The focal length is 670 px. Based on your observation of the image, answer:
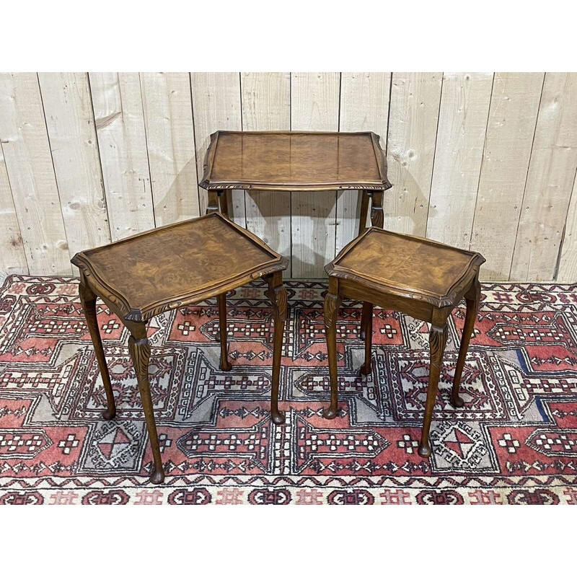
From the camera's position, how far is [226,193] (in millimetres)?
2764

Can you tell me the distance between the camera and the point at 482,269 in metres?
3.30

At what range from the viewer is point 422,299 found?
209cm

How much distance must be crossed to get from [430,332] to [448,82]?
1.26 m

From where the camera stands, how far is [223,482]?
2275 millimetres

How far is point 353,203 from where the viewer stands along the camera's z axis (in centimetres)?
314

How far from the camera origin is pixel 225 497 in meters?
2.23

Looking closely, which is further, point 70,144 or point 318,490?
point 70,144

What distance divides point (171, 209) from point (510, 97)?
1.60 metres

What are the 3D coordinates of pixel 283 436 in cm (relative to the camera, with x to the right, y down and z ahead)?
(-2, 54, 245)

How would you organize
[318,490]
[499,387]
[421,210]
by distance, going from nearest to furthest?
[318,490] < [499,387] < [421,210]

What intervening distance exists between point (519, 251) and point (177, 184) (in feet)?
5.49

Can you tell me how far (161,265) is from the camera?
7.16 feet

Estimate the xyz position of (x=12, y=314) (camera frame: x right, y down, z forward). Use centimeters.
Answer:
(-126, 12, 308)

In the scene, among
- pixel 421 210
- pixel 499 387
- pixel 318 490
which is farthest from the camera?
pixel 421 210

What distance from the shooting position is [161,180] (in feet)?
10.2

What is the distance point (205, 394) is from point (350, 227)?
3.60 feet

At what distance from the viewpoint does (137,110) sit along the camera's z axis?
294 centimetres

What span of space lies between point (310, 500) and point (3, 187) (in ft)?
6.80

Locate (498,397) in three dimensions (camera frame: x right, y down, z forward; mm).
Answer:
(823, 425, 2629)

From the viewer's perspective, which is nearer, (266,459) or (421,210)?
(266,459)

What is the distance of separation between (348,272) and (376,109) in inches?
39.9
